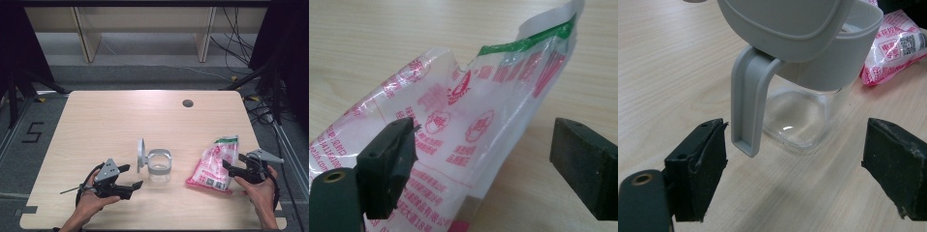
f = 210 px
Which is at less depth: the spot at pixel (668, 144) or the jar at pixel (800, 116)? the spot at pixel (668, 144)
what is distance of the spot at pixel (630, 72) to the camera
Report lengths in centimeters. ~23.6 cm
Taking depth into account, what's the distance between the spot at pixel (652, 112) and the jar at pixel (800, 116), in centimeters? ~14.0 cm
